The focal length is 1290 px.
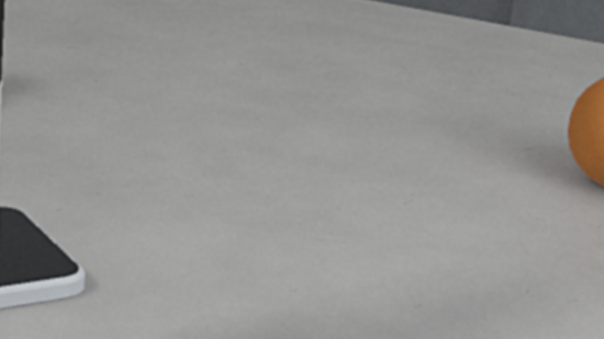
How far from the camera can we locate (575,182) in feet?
2.032

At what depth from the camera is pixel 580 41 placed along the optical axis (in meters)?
0.918

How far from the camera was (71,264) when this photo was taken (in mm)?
452

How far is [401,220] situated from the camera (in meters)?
0.548

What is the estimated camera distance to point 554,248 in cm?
53.5
